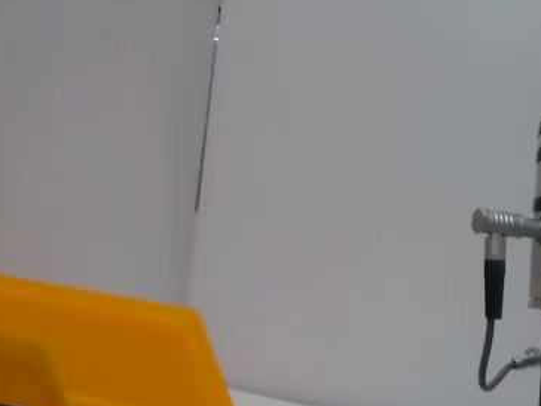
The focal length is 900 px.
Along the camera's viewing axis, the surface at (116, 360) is 0.520 m out.
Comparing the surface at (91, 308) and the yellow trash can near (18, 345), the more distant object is the surface at (91, 308).
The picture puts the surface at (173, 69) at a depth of 0.802 m.
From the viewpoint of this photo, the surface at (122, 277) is 0.771 m away.
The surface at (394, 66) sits 0.801 m from the camera.
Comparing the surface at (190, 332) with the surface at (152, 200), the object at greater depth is the surface at (152, 200).
